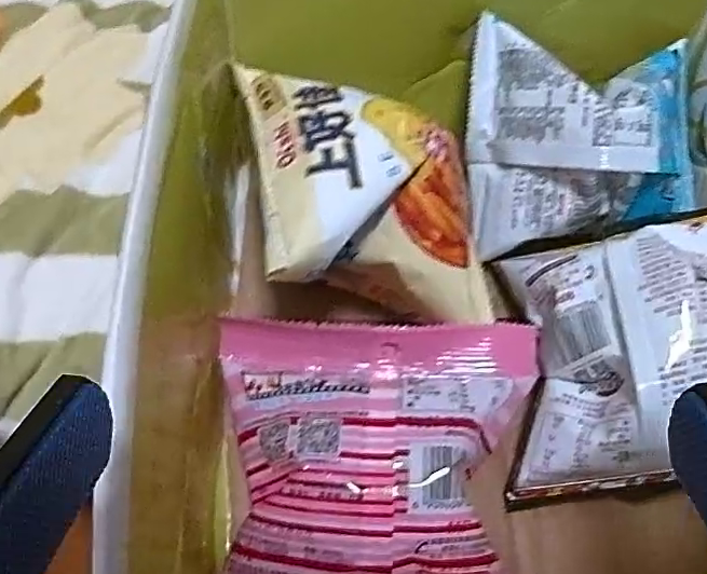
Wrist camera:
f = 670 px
The spot at pixel (x=153, y=313) or the spot at pixel (x=516, y=551), which one's closer?
the spot at pixel (x=153, y=313)
What's the spatial distance between the spot at pixel (x=516, y=551) and the spot at pixel (x=562, y=568) in mm?
21mm
The spot at pixel (x=176, y=473) and the spot at pixel (x=256, y=383): which is further from the camera?
the spot at pixel (x=256, y=383)
